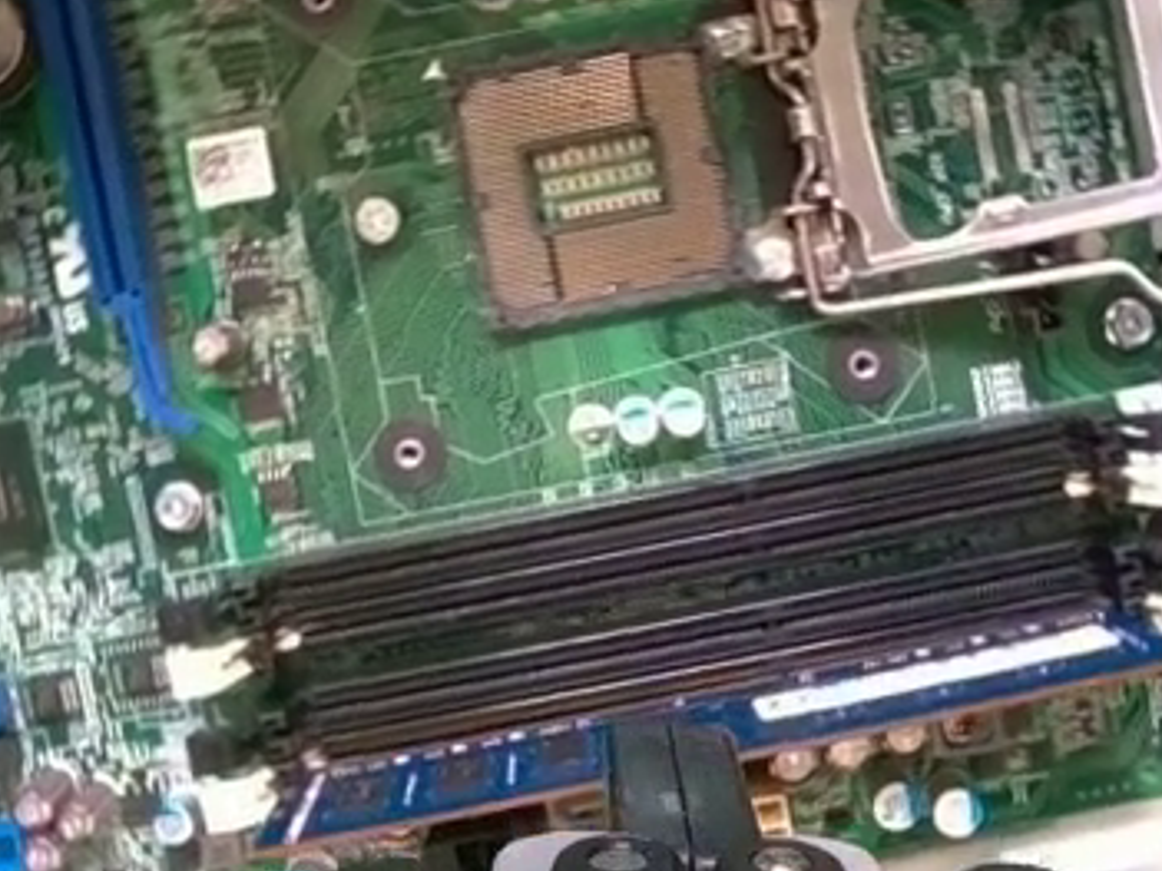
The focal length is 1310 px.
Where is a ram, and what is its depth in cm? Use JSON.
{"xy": [974, 690], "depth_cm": 18.3}
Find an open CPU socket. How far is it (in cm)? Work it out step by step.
Position in the image: (594, 187)
Edge pixels: (575, 59), (620, 310)
Span in pixels = √((620 - 575)² + (310 - 59)²) = 255 px
Physical span ≈ 4.1 cm
Depth = focal length × physical span / span in pixels = 1310 × 4.1 / 255 = 21.1 cm
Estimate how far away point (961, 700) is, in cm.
18.1
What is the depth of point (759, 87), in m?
0.210
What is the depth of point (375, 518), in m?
0.215
